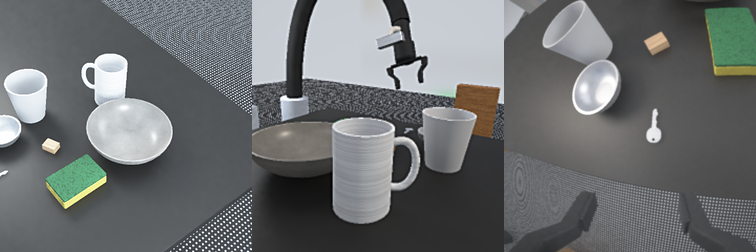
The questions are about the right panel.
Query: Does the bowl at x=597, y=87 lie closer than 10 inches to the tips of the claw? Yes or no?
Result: Yes
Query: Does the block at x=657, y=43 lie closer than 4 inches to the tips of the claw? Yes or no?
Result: No
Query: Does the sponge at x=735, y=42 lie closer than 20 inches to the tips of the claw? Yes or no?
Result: Yes
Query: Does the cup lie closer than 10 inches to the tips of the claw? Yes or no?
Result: Yes
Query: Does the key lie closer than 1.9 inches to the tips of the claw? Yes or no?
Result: No
